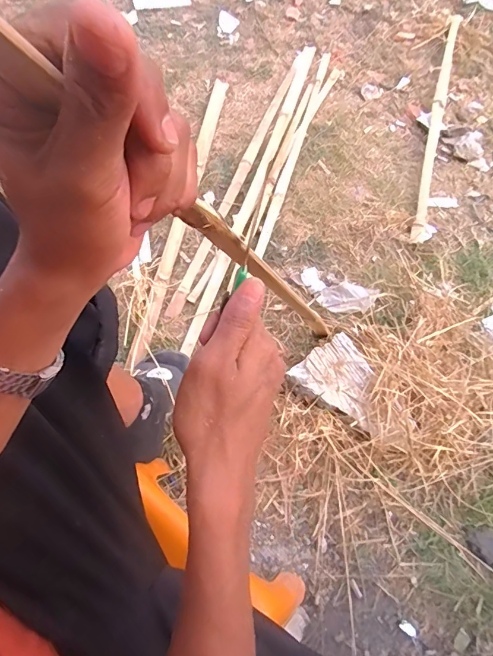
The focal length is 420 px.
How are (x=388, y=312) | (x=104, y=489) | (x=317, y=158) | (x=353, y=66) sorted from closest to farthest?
(x=104, y=489)
(x=388, y=312)
(x=317, y=158)
(x=353, y=66)

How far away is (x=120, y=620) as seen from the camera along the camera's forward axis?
0.346m

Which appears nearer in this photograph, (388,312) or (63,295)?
(63,295)

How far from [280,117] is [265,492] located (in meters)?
0.850

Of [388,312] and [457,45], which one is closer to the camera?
[388,312]

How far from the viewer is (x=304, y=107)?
1054mm

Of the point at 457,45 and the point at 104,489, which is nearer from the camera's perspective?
the point at 104,489

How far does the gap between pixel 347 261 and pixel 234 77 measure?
642 millimetres

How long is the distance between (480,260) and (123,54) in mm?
949

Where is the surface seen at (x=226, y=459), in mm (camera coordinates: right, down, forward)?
(-11, 74, 234)

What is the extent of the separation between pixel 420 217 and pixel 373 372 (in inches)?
16.37

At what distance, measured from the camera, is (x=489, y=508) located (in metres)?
0.666

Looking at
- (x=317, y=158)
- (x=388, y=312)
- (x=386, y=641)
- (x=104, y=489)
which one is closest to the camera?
(x=104, y=489)

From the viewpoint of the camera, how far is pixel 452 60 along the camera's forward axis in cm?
113.2

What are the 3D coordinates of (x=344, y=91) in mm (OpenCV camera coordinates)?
(259, -627, 1103)

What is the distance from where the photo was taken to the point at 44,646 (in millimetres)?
295

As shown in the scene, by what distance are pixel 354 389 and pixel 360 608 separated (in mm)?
330

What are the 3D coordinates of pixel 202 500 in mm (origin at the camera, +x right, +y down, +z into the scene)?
(-24, 95, 229)

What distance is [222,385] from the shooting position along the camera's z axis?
0.232 meters

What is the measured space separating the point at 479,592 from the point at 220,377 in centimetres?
65.2

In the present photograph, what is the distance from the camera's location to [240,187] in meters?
0.964

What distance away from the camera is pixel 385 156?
101.7cm

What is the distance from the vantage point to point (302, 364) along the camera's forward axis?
0.755m
